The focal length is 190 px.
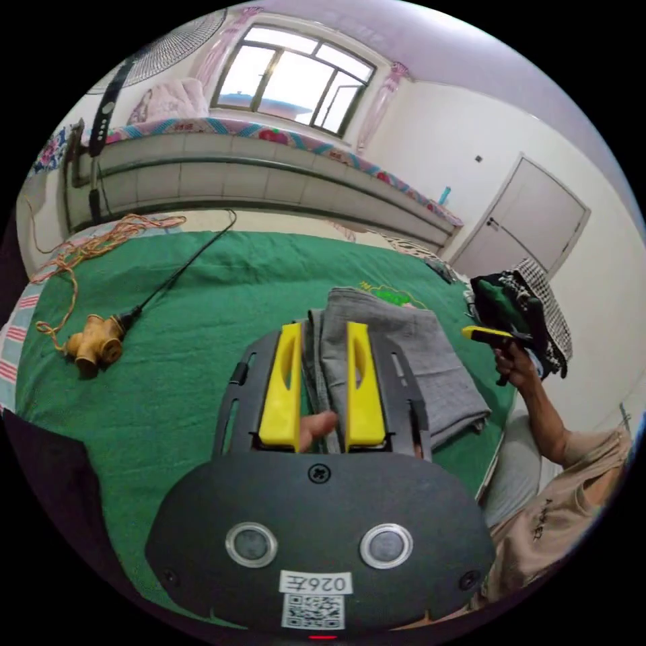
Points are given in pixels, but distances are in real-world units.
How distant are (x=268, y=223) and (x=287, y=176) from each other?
0.688 meters

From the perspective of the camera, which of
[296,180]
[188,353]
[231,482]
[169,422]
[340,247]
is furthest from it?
[296,180]

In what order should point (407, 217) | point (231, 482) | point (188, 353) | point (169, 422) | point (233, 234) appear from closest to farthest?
point (231, 482)
point (169, 422)
point (188, 353)
point (233, 234)
point (407, 217)

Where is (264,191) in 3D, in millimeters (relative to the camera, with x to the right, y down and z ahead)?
(-395, -898, 1014)

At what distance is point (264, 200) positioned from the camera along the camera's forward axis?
42.00 inches

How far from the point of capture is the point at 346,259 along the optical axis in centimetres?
62.1

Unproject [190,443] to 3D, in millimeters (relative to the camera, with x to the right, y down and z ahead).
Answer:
(-175, 148, 180)

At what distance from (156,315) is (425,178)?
411.8cm

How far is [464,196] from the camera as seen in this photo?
214.6 cm

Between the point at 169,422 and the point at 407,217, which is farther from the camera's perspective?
the point at 407,217

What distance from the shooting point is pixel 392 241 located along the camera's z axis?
107.7 cm

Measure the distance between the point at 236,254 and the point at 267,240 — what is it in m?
0.127

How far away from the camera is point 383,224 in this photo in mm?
1758

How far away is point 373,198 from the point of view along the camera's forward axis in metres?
1.433

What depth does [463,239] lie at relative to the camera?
2.397 meters

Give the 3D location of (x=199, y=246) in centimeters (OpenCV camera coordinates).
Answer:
(-32.4, -21.2, 40.0)

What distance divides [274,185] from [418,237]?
6.711ft

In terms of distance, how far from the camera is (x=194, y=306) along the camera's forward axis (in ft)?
1.053

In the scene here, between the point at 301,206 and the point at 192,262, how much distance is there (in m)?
1.153

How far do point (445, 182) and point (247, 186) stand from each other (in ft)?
10.936

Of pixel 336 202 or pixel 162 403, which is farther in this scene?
pixel 336 202

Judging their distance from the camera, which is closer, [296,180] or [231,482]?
[231,482]

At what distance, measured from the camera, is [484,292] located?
2.393 feet
